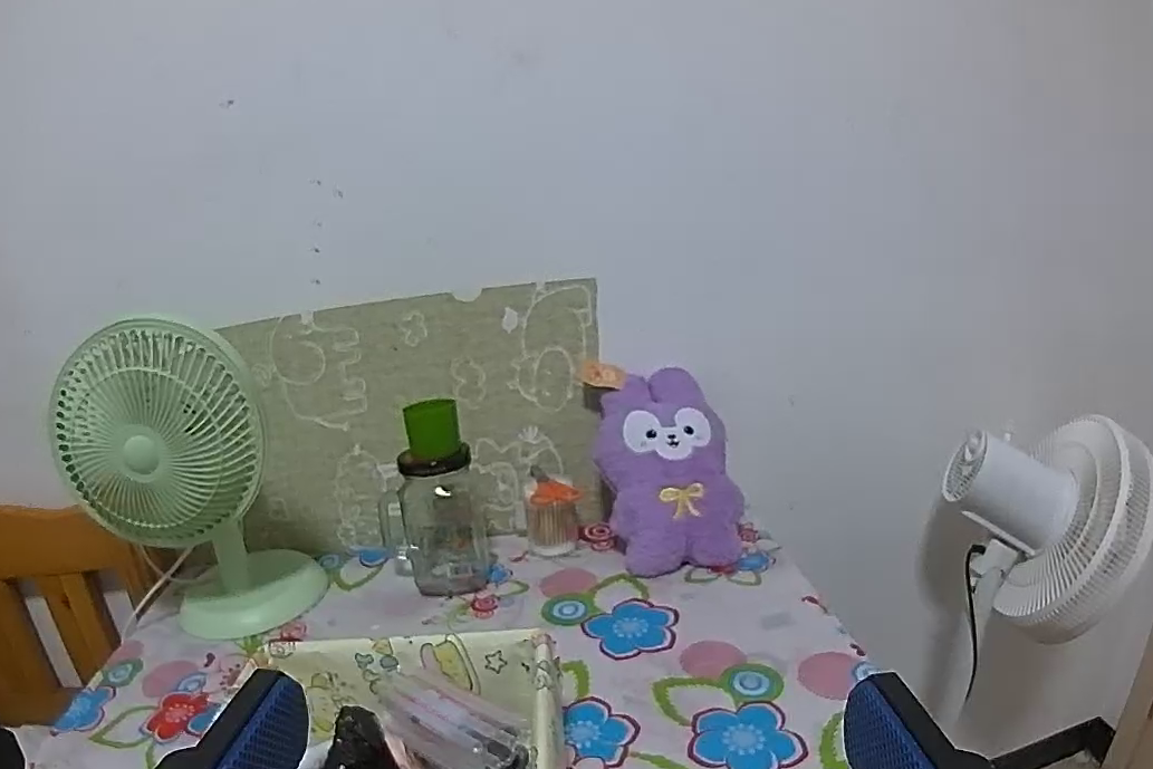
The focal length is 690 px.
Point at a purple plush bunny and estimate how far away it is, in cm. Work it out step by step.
Pixel: (663, 444)
Edge pixels: (612, 486), (725, 459)
Span in the image = sqrt((725 - 612)^2 + (486 - 459)^2) = 116 px
Actual span ≈ 11.9 cm
Depth = focal length * actual span / span in the image = 690 * 11.9 / 116 = 70.8 cm
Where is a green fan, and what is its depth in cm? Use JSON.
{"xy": [154, 404], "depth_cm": 49.5}
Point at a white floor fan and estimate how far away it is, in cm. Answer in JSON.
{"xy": [1072, 510], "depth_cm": 65.1}
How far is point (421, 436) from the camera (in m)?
0.630
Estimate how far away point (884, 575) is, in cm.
89.1
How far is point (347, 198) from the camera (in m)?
0.663
